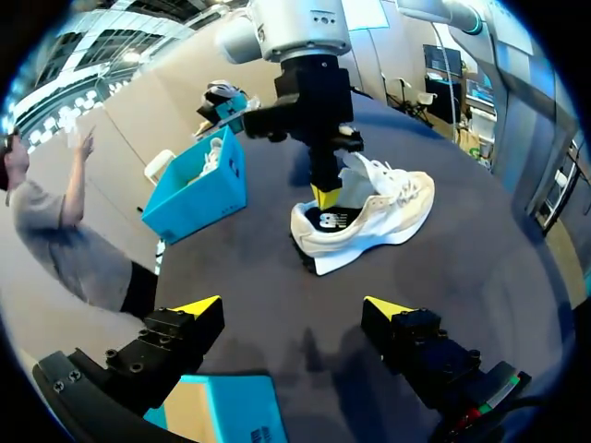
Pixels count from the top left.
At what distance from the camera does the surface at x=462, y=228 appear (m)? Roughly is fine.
0.27
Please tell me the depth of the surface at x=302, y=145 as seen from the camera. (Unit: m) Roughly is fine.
0.62
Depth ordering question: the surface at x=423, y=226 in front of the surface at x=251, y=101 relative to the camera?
Yes
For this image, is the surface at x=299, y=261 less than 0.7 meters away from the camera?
Yes
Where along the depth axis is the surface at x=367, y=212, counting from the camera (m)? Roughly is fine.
0.25
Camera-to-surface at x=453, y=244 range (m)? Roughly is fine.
0.26
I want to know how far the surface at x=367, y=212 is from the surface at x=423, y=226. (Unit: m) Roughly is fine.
0.15
